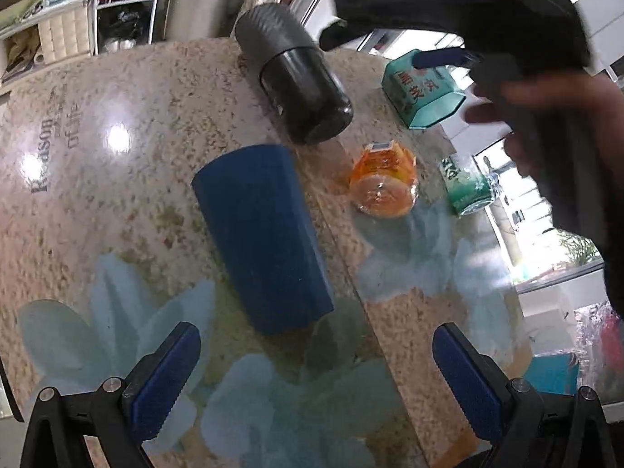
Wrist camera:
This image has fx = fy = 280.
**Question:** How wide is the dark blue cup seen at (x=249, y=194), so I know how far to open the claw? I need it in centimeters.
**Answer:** 6.2 centimeters

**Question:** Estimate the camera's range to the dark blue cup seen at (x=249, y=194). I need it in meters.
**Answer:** 0.159 meters

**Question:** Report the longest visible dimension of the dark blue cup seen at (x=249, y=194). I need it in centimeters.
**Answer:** 11.5 centimeters

